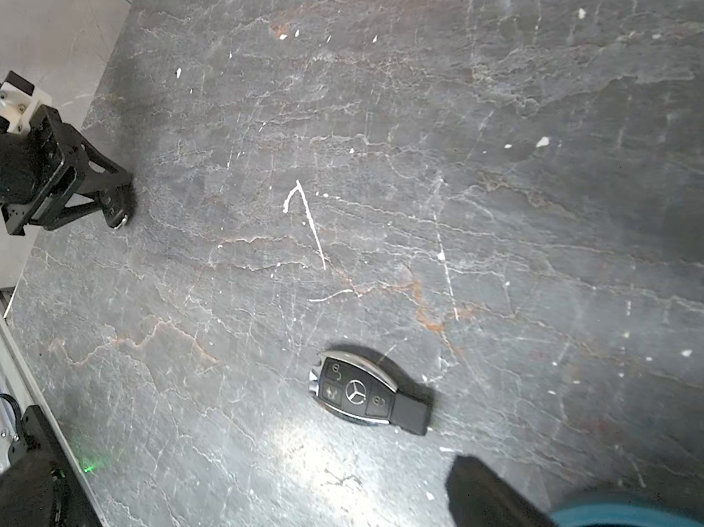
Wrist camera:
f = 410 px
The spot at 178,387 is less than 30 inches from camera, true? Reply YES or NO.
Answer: YES
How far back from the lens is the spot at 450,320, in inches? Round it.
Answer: 10 inches
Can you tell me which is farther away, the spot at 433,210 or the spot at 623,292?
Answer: the spot at 433,210
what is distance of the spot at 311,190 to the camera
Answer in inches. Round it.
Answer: 12 inches
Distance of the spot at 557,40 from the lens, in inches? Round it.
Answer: 10 inches
